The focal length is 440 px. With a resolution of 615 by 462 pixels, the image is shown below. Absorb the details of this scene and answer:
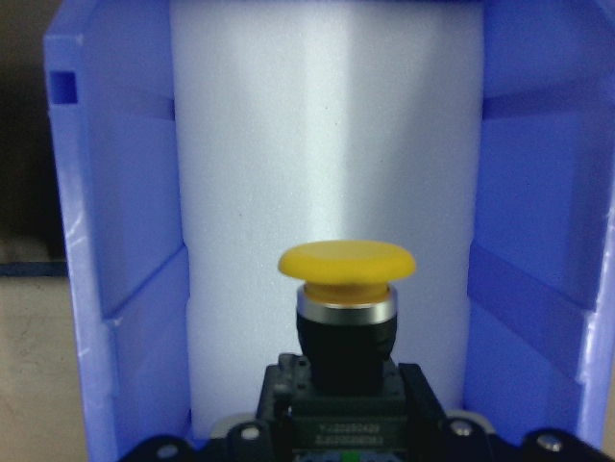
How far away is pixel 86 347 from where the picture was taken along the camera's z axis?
0.157 meters

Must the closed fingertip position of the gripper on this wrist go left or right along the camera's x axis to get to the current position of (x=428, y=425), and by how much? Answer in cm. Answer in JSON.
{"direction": "right", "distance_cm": 1.8}

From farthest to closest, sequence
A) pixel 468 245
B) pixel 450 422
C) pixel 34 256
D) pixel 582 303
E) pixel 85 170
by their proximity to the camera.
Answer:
pixel 34 256 → pixel 468 245 → pixel 582 303 → pixel 85 170 → pixel 450 422

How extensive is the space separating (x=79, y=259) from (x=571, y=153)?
19.1cm

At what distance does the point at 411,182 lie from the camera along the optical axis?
0.852ft

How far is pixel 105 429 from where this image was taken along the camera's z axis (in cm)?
16.3

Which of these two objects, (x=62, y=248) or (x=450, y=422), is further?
(x=62, y=248)

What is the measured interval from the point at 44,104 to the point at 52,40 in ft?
0.525

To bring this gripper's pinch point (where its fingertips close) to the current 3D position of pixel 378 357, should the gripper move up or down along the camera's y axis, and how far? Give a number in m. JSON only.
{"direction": "up", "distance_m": 0.022}

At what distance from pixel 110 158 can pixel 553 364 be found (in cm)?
20.0

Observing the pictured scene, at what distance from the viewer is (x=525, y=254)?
21.4cm

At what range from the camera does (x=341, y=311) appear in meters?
0.123

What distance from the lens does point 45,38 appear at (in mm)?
139

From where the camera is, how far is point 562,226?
7.32 inches

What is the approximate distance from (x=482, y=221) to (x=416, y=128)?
0.216ft

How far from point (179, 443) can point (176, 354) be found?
148mm

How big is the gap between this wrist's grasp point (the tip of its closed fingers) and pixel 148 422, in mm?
97

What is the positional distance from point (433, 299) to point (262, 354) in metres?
0.111

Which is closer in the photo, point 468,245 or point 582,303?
point 582,303

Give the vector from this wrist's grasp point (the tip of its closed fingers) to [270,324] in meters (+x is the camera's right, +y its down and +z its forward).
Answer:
(-0.037, -0.001, 0.114)

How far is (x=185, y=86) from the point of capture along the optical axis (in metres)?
0.246

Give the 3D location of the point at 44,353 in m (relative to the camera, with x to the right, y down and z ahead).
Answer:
(-0.186, 0.087, 0.307)

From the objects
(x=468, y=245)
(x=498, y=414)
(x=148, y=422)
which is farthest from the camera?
(x=468, y=245)

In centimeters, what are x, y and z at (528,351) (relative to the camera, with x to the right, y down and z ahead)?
(10.3, 5.9, 21.2)

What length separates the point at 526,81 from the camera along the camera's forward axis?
0.210 m

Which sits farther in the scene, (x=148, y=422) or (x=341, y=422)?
(x=148, y=422)

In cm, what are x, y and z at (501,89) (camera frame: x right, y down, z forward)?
(9.8, -7.2, 23.2)
